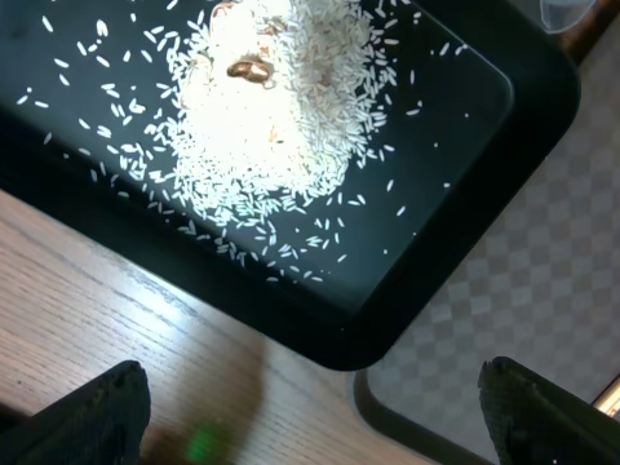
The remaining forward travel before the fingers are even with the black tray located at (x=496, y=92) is 0.158 meters.
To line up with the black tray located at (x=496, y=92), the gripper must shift right.
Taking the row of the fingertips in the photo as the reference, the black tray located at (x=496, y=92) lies above it.
